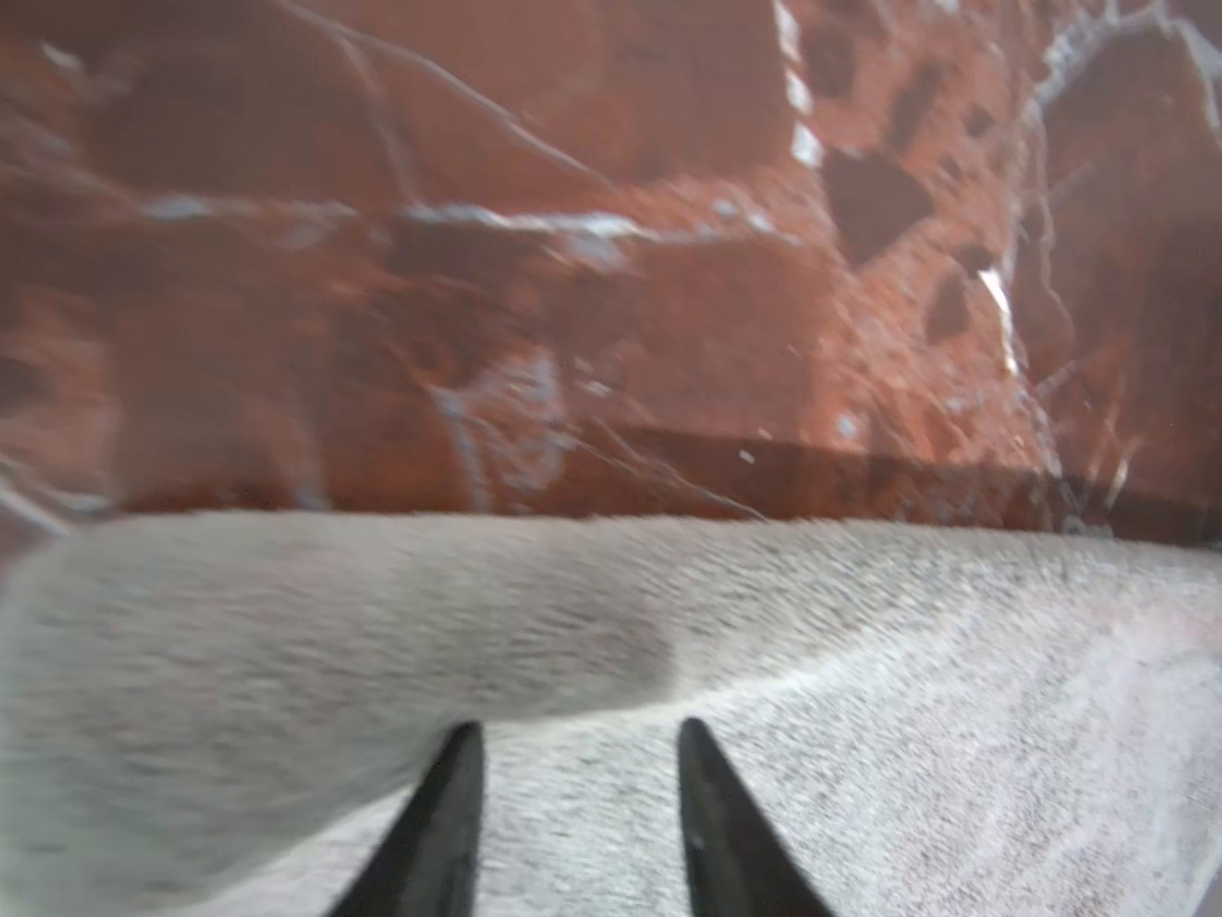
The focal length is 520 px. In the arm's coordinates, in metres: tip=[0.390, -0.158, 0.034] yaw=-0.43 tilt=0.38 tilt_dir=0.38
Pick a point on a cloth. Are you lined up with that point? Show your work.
Cloth: at (968, 701)
Going straight down, the gripper lands at: (566, 726)
Error right in the image ≈ 0.106 m
Error up in the image ≈ -0.016 m, ignoring height (the point only appears above the landing spot because of the viewpoint)
Image right, in the arm's axes = (cos(yaw), sin(yaw)) = (cos(-0.43), sin(-0.43)) = (0.909, -0.417)
Image up, in the arm's axes = (-sin(yaw), cos(yaw)) = (0.417, 0.909)
Move = error right × image right + error up × image up = 0.106 × (0.909, -0.417) + (-0.016) × (0.417, 0.909) = (0.090, -0.059) m
New position = tip + move = (0.390, -0.158) + (0.090, -0.059) = (0.480, -0.217) m
Length of the move = √(0.090² + (-0.059)²) = 0.108 m
Lined up (within 0.02 m)? 0.108 ≥ 0.02, so no
